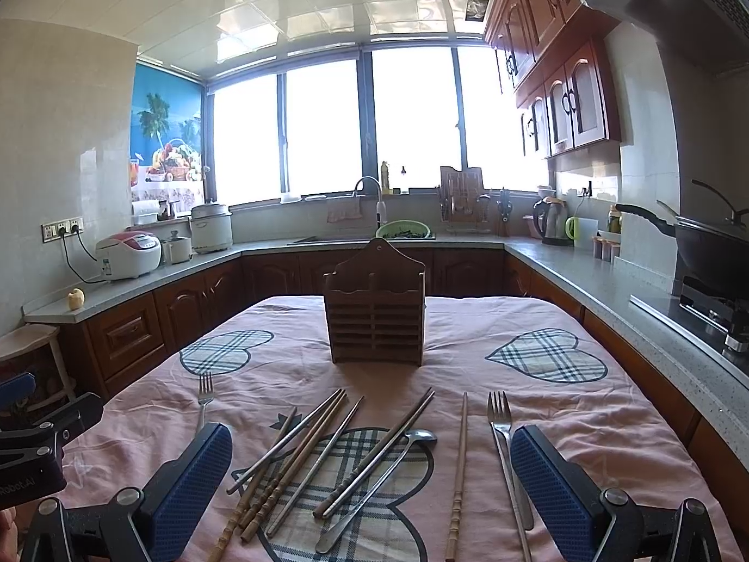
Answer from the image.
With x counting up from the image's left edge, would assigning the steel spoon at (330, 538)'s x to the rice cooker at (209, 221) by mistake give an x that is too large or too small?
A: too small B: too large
B

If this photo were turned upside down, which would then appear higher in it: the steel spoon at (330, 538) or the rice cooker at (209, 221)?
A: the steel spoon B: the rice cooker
A

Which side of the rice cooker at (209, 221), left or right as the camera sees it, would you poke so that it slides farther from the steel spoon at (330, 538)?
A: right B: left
A

